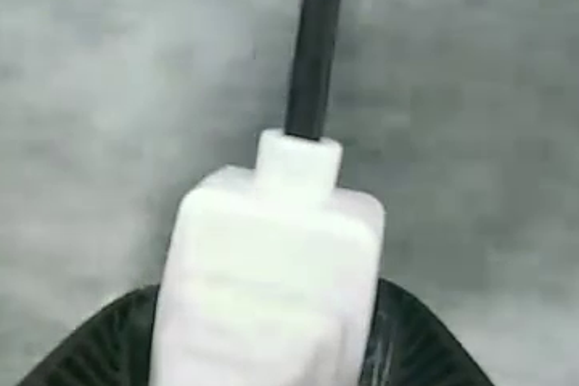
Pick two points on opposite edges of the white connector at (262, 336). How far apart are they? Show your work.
Physical size ≈ 3.1 cm
Endpoints: (156, 314), (362, 358)
Size in the image = √((362 - 156)² + (358 - 314)²) = 211 px
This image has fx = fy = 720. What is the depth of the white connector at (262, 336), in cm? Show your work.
Distance from the camera = focal length · physical size / size in the image = 720 · 3.1 / 211 = 10.6 cm
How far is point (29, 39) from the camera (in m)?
0.111
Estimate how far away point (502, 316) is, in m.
0.128
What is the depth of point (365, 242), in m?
0.101
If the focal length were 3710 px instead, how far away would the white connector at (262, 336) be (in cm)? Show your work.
Distance from the camera = focal length · physical size / size in the image = 3710 · 3.1 / 211 = 54.5 cm
